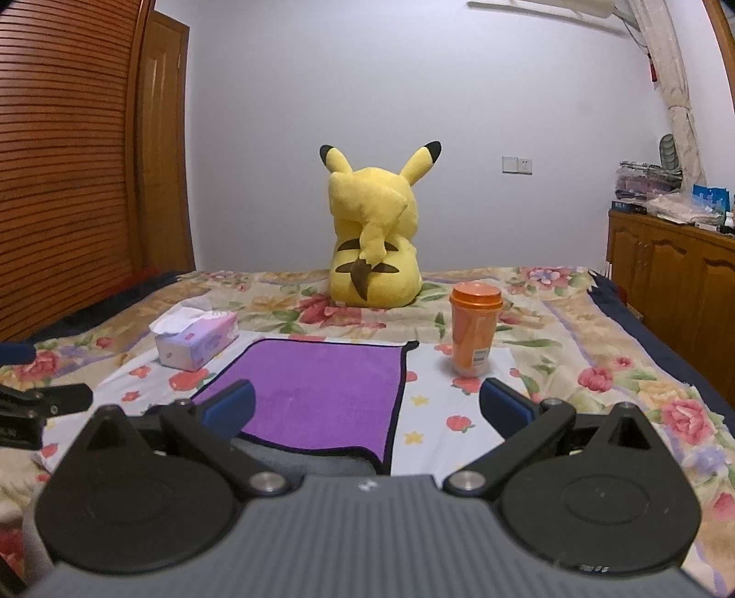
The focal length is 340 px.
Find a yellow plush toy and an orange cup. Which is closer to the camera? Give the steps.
Yellow plush toy: pixel (373, 271), depth: about 80.7 cm
Orange cup: pixel (476, 301), depth: about 46.3 cm
Depths: 46.3 < 80.7
Closer to the camera: orange cup
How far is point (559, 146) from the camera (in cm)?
149.0
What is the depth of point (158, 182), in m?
1.60
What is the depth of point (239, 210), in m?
1.89
